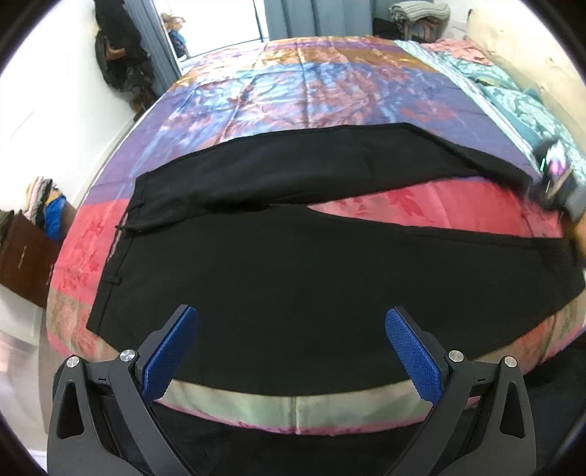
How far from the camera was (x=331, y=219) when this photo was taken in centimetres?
27.4

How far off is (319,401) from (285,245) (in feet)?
0.580

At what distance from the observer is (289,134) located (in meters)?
0.395

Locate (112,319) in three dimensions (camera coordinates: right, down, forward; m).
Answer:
(-0.256, 0.112, 0.238)

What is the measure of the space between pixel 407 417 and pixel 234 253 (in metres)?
0.281

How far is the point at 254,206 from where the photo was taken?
0.984 feet

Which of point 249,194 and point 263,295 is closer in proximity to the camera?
point 263,295

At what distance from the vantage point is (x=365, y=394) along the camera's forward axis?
7.05 inches

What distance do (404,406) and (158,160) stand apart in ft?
2.072

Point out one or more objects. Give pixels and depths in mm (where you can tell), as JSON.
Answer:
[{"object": "cream headboard", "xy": [513, 55]}, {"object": "brown cabinet", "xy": [26, 256]}, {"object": "striped satin bedcover", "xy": [330, 84], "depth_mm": 541}, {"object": "dark coat", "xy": [117, 55]}]

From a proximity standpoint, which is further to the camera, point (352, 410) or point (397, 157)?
point (397, 157)

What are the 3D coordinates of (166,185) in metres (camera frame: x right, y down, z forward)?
(-0.229, -0.107, 0.363)

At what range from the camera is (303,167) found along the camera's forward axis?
33.1 centimetres

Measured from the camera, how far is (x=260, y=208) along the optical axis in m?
0.297

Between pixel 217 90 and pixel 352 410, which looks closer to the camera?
pixel 352 410

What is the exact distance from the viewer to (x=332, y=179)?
31.3cm

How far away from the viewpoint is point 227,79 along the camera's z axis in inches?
26.39

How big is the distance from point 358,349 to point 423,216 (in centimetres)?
20.6
